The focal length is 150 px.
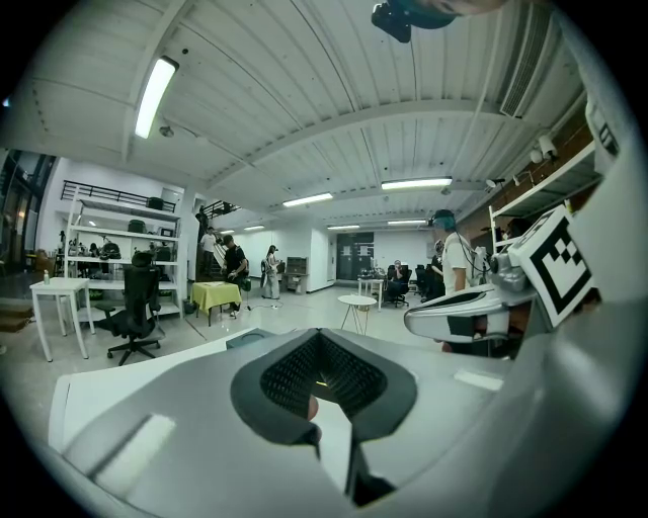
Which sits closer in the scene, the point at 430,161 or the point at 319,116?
the point at 319,116

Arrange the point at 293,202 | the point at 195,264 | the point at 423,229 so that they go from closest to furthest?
the point at 293,202
the point at 195,264
the point at 423,229

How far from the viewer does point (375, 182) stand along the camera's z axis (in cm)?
306.5

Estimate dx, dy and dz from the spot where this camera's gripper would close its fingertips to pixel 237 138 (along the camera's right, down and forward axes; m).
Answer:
(-1.224, -1.821, 1.663)

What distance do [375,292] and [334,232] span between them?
2904mm

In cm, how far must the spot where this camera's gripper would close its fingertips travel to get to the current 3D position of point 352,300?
188.1

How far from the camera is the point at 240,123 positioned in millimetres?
1521

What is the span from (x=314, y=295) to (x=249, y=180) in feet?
12.654

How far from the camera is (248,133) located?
171.2 cm

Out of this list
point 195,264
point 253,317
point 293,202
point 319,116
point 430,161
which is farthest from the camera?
point 195,264

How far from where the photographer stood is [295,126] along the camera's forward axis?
1.679 meters

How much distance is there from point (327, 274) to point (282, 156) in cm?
479.8

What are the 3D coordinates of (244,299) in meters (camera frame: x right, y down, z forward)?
(-2.016, 1.175, 3.810)

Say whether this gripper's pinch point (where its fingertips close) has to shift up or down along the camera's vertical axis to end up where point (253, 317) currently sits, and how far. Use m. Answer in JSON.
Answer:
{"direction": "down", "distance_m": 1.153}

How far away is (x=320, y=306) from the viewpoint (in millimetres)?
3838

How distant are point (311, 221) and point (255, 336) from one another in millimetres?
5115

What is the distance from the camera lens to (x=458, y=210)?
388.9 cm

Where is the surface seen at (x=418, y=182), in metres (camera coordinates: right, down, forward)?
(1.708, -1.276, 2.209)

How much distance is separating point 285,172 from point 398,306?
4315mm

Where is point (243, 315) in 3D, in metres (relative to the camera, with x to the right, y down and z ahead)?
(-1.534, 1.191, 2.807)

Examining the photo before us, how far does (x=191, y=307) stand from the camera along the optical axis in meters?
2.406

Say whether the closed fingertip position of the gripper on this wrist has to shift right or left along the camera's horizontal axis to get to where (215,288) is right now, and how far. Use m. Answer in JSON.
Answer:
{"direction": "left", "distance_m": 1.709}

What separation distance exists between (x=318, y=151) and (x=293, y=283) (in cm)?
431.1

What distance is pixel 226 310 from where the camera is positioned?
2917 mm

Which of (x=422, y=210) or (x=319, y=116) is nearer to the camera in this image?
(x=319, y=116)

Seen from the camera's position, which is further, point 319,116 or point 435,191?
point 435,191

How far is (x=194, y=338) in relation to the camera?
1629 mm
